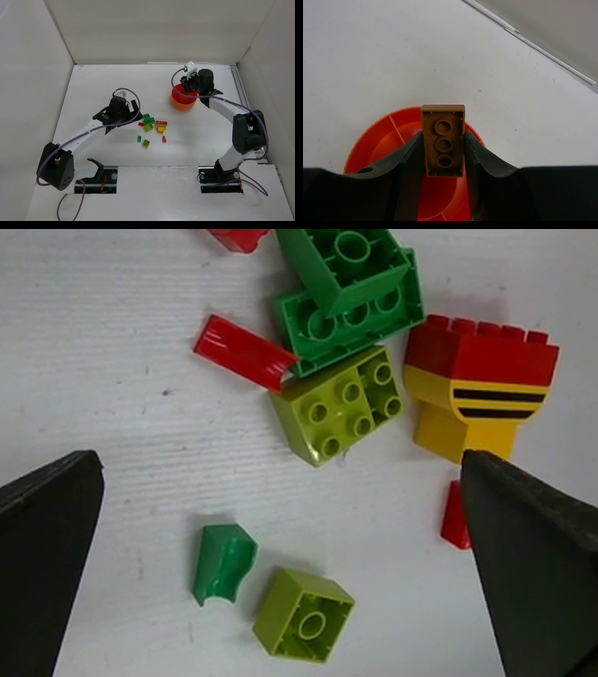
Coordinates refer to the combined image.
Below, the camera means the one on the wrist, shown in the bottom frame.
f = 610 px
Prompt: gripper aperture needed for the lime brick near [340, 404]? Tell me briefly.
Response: Close to 3.3 cm.

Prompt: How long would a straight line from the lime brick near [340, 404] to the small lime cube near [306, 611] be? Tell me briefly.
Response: roughly 9.1 cm

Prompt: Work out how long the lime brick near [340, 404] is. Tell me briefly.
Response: Looks like 5.1 cm.

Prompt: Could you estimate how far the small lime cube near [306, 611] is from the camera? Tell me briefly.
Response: Looks like 25.9 cm.

